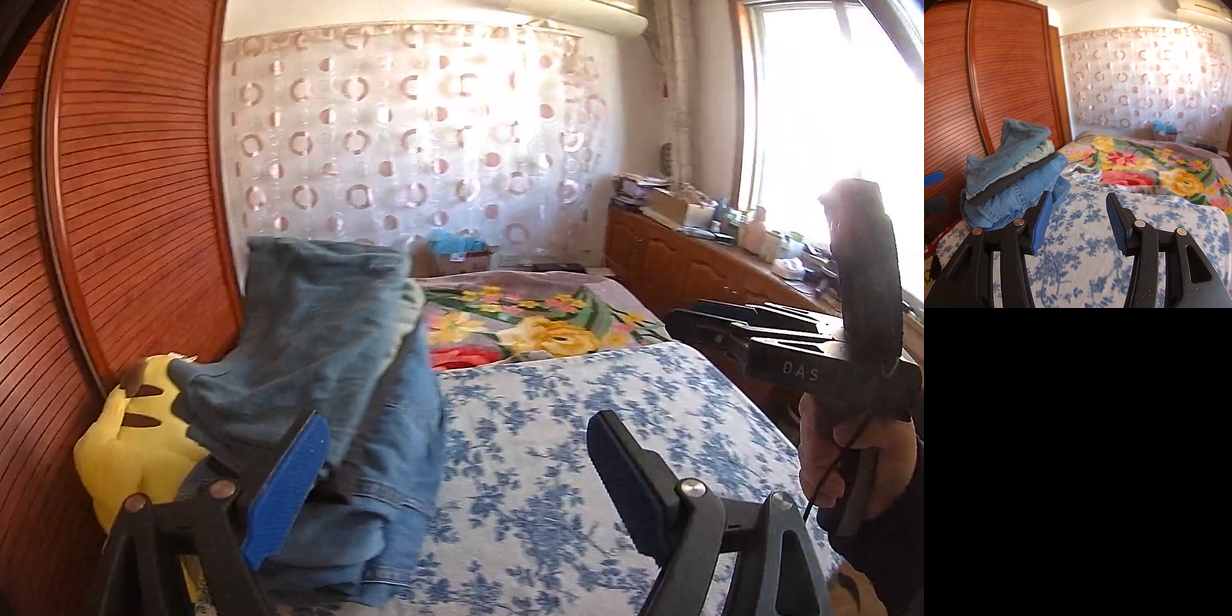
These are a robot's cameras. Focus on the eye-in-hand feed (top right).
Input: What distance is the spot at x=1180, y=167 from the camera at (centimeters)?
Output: 83.2 cm
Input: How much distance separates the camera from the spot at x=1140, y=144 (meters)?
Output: 1.172 m
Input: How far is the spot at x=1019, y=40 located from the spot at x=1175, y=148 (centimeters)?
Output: 147.5 cm
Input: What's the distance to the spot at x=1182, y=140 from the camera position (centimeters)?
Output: 153.6 cm
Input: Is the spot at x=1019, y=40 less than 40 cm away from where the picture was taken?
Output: no
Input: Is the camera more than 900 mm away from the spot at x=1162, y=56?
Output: yes
